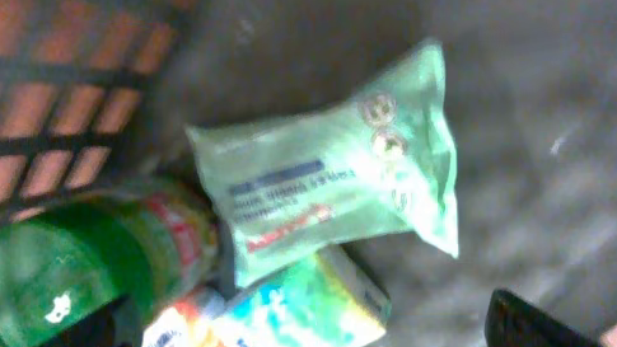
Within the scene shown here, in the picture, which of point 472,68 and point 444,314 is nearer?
point 472,68

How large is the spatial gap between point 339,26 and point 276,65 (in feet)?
0.117

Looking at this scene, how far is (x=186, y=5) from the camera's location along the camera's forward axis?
183 millimetres

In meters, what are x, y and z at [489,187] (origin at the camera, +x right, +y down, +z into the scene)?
(0.084, 0.006, 0.190)

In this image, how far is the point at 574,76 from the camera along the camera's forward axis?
17.1cm

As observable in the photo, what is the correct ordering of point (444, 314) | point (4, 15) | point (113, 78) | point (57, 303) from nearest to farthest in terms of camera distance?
point (4, 15)
point (57, 303)
point (113, 78)
point (444, 314)

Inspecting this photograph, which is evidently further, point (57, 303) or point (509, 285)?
point (509, 285)

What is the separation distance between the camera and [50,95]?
0.510 ft

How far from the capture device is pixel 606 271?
0.597 feet

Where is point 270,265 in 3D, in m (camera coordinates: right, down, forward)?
(-0.017, 0.042, 0.190)

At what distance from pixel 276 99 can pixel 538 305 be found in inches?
6.34

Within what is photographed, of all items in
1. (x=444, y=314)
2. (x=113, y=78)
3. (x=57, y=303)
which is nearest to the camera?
(x=57, y=303)

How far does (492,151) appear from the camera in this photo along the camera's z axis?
0.186 metres

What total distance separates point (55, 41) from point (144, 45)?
0.041m

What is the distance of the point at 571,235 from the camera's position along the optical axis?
184mm

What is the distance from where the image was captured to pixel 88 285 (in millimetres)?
142

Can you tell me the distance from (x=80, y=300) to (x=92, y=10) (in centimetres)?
10.1

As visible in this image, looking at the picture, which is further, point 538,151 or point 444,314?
point 444,314

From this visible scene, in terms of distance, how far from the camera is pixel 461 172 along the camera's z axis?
0.192 metres

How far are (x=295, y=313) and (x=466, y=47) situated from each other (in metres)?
0.144

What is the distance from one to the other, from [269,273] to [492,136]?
12.1cm

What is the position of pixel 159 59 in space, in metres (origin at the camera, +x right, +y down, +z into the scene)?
(-0.069, -0.053, 0.192)

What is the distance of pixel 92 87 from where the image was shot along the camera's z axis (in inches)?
6.70
